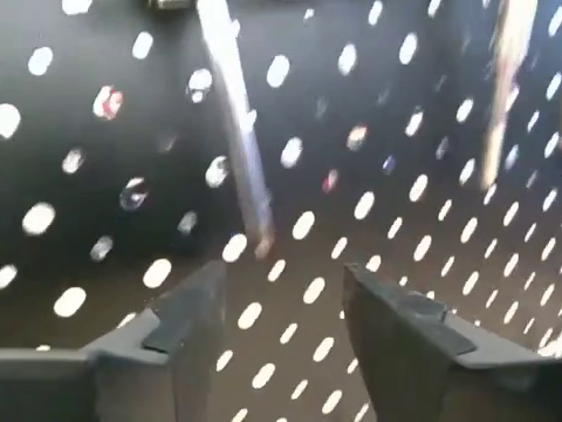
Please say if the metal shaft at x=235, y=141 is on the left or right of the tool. left
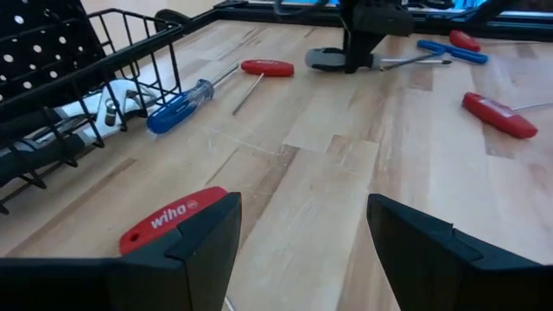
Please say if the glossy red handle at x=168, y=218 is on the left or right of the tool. left
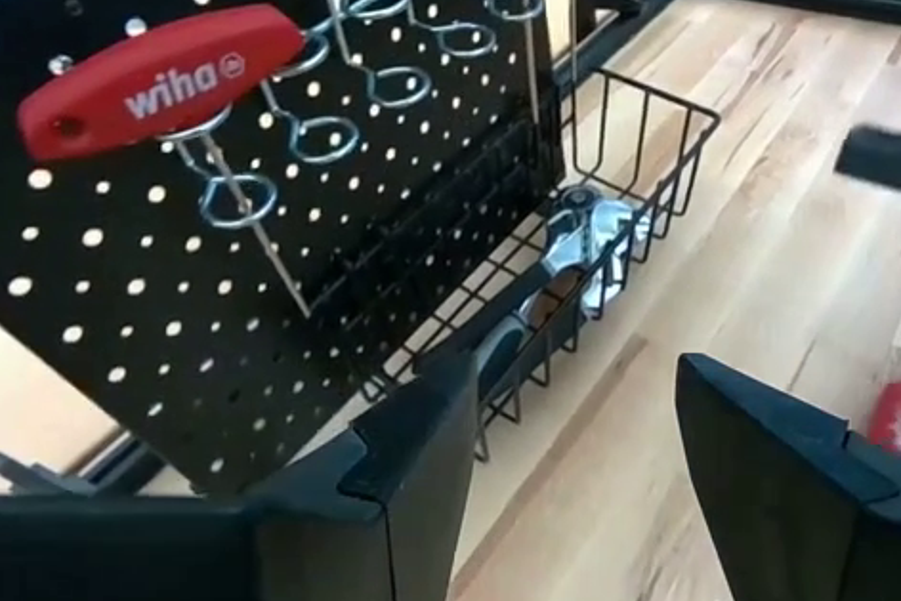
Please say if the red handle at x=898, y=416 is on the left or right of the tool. right
